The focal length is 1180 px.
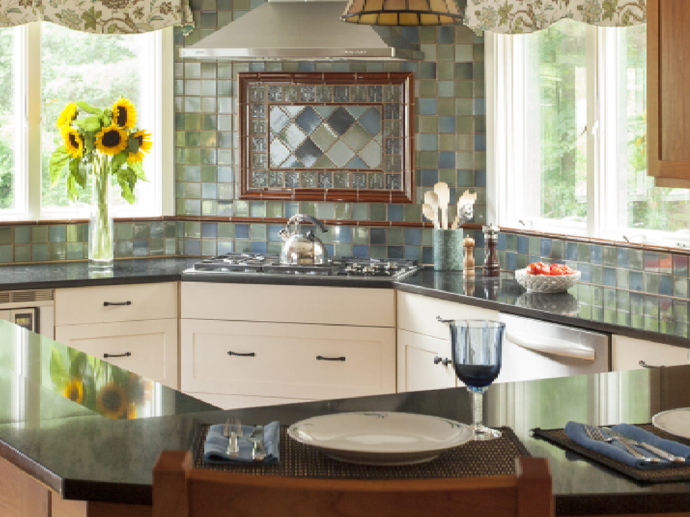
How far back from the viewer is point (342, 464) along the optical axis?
1693mm

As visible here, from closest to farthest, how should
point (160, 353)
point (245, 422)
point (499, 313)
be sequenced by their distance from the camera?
point (245, 422), point (499, 313), point (160, 353)

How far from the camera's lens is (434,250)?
5.11m

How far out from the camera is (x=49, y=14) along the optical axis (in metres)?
5.12

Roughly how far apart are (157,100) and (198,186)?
0.44 meters

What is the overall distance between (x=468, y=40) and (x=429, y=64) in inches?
8.0

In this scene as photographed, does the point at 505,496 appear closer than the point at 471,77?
Yes

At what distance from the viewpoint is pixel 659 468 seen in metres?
1.66

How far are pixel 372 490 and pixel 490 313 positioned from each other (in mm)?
3223

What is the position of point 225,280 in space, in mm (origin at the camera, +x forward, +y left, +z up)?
(4914, 496, -89)

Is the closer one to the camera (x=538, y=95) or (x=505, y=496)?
(x=505, y=496)

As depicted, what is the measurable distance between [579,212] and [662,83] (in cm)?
99

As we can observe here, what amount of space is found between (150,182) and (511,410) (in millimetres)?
3702

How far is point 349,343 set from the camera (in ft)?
15.9

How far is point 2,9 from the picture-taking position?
5016 mm

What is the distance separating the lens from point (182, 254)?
18.3 ft

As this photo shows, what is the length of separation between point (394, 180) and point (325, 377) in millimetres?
1016

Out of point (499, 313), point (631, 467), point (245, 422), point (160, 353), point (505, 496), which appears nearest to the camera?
point (505, 496)

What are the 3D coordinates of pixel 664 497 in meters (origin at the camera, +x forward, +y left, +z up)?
(1.55, -0.41, -0.31)

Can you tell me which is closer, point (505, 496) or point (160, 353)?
point (505, 496)

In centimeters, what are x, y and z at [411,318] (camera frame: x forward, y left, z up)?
(467, -26, -23)

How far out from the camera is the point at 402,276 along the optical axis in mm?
4825

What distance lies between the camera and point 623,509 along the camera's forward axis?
5.07ft
